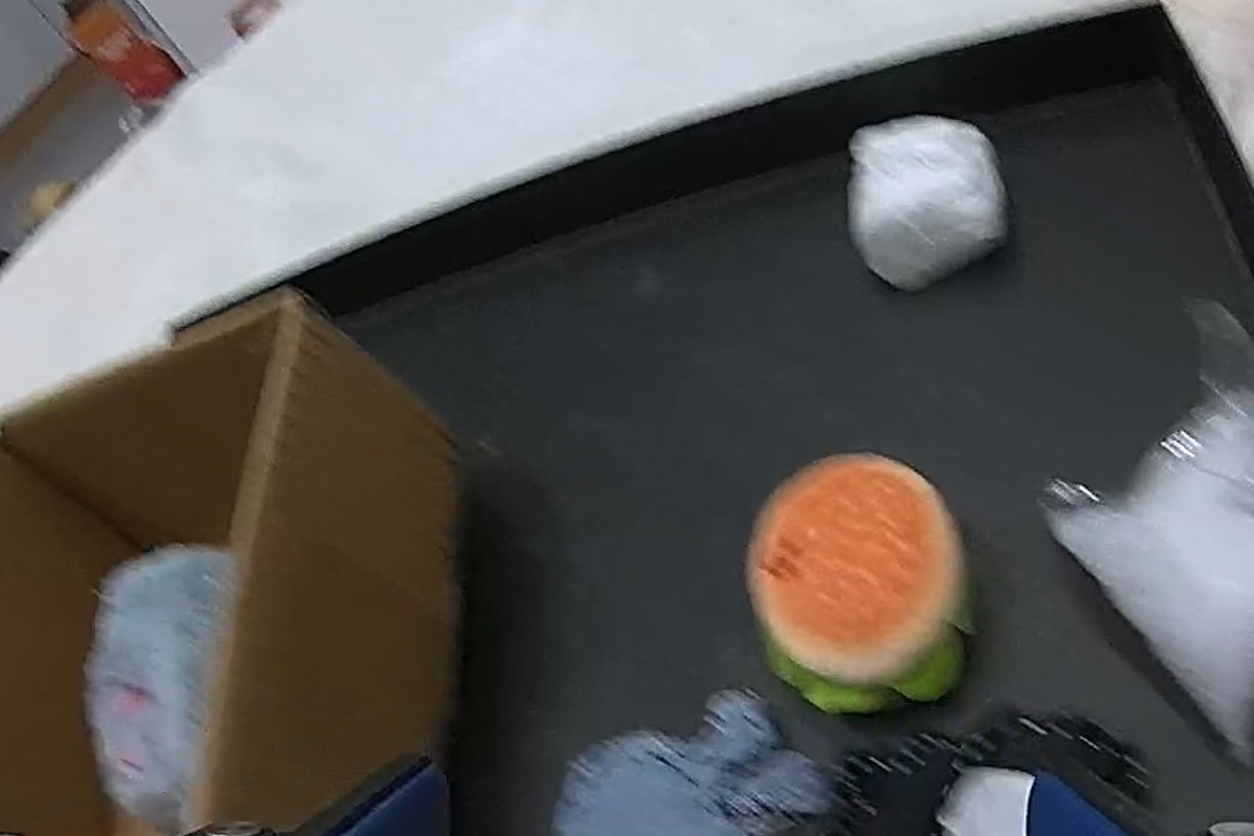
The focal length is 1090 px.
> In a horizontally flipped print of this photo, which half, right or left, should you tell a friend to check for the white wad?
left
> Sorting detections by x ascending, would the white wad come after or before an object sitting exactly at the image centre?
after
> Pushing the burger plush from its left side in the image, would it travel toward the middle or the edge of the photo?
the edge
